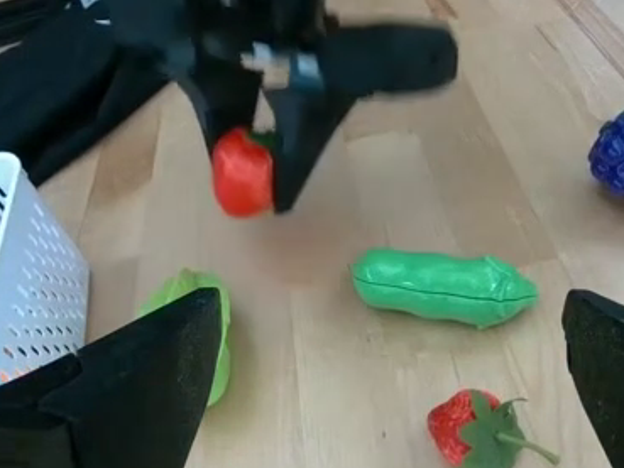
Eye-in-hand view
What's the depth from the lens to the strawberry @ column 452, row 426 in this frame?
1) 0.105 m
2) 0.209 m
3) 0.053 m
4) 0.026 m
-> 2
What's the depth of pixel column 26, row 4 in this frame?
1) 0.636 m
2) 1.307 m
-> 1
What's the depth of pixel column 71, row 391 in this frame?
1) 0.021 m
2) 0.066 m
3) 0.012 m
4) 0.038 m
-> 2
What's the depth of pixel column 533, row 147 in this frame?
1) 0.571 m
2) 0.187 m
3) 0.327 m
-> 3
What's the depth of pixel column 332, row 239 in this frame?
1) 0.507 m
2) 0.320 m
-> 2
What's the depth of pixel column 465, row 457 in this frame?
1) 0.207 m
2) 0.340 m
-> 1
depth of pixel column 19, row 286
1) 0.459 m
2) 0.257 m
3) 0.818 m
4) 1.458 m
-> 2
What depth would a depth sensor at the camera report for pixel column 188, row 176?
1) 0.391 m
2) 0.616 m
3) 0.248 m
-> 1
